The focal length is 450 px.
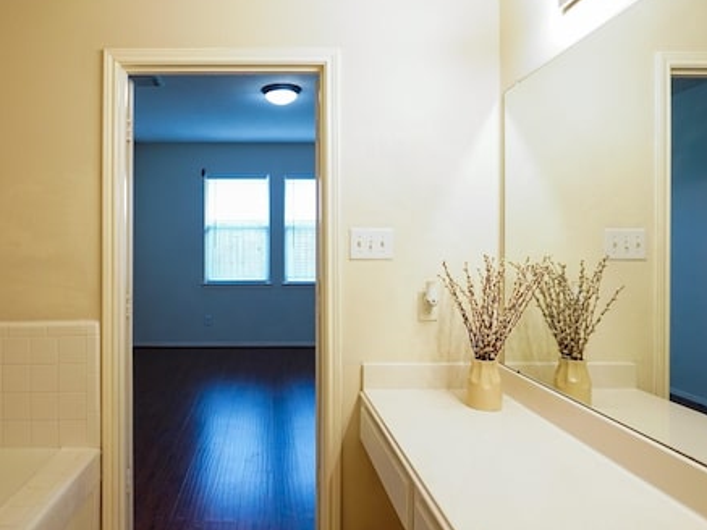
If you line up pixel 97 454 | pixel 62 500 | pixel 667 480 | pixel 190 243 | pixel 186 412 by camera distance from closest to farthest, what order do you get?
pixel 667 480, pixel 62 500, pixel 97 454, pixel 186 412, pixel 190 243

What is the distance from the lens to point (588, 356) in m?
1.33

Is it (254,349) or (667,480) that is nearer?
(667,480)

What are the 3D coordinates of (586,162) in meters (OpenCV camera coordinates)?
(0.66, -0.29, 1.38)

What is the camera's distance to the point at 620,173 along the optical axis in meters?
1.23

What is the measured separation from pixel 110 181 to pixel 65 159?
0.19 meters

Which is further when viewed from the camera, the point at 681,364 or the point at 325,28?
the point at 325,28

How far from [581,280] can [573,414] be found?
0.38 metres

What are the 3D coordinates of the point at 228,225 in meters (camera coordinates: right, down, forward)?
(-1.62, -0.51, 5.68)

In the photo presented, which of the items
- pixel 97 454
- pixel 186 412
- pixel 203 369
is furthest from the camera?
pixel 203 369

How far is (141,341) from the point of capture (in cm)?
551

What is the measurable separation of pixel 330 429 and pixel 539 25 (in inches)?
61.5

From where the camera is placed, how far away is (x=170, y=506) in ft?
6.83

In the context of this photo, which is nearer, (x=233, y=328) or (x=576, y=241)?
(x=576, y=241)

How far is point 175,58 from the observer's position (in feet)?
5.27

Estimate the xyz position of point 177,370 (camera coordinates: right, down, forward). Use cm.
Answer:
(-187, 112, 458)

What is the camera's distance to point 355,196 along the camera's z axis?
1698mm

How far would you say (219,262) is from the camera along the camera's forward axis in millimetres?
5682

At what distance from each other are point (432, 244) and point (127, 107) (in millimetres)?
1277

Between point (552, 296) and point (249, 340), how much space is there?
4709 mm

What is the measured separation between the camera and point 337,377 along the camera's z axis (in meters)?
1.68

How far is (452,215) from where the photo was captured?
1755mm

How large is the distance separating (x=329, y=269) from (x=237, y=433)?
1886 mm
